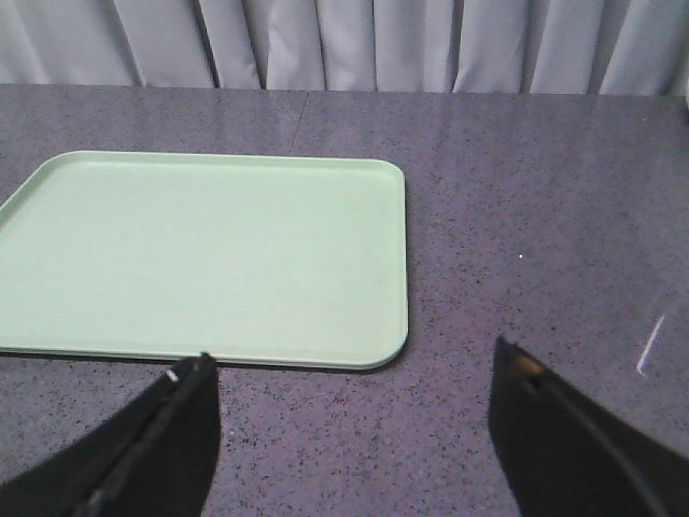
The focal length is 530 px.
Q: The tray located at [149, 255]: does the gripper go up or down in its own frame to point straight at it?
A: down
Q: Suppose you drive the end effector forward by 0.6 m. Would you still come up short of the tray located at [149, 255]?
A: no
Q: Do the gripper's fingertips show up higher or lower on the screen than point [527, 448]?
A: higher
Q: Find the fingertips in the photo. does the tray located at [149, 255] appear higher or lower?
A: higher
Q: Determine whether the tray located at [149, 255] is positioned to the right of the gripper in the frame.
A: no
